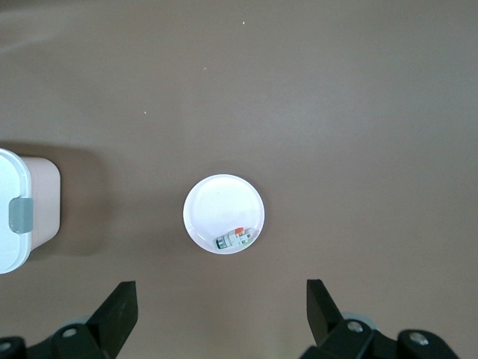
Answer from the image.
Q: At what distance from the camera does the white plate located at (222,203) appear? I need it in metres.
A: approximately 0.669m
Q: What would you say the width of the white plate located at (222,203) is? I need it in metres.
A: approximately 0.184m
